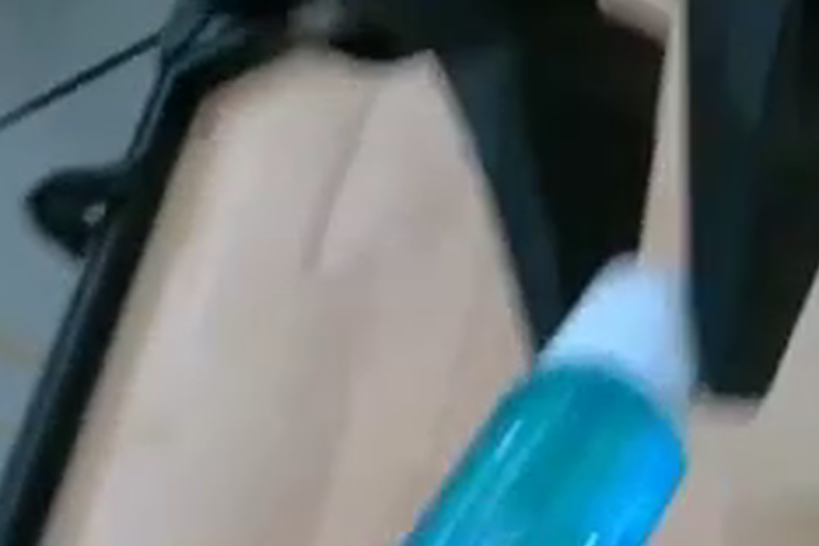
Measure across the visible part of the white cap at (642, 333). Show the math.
Physical size ≈ 1.7 cm
Edges: (578, 308), (692, 353)
Size in pixels = sqrt((692 - 578)^2 + (353 - 308)^2) = 123 px
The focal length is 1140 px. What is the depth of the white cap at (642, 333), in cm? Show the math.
Distance = focal length * physical size / size in pixels = 1140 * 1.7 / 123 = 15.8 cm
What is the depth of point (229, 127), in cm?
56.0
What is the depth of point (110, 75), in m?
2.99
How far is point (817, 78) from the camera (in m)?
0.15
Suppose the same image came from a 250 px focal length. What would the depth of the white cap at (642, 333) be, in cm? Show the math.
Distance = focal length * physical size / size in pixels = 250 * 1.7 / 123 = 3.5 cm
